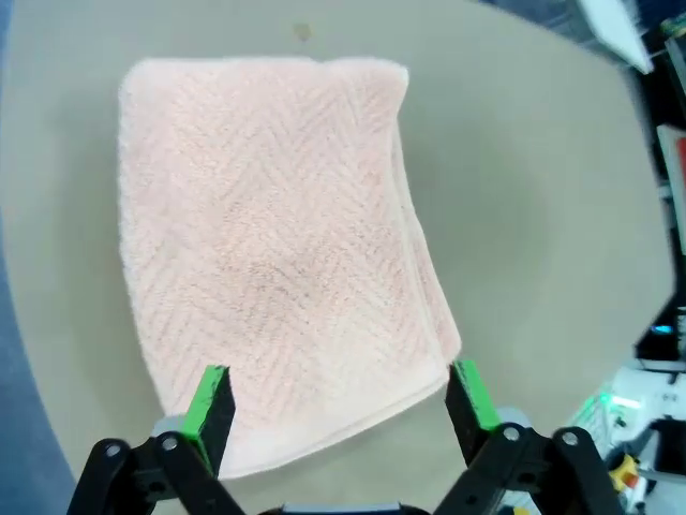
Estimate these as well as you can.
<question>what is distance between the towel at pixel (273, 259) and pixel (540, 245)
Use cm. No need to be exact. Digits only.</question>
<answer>34</answer>
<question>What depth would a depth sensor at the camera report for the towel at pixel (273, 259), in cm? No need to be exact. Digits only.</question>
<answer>25</answer>
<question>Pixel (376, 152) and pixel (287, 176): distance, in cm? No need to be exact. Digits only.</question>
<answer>8</answer>
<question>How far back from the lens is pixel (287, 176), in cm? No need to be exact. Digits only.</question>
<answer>25</answer>
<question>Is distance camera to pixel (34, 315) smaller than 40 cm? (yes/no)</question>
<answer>Yes.</answer>
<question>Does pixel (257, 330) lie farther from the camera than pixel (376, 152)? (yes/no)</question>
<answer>No.</answer>
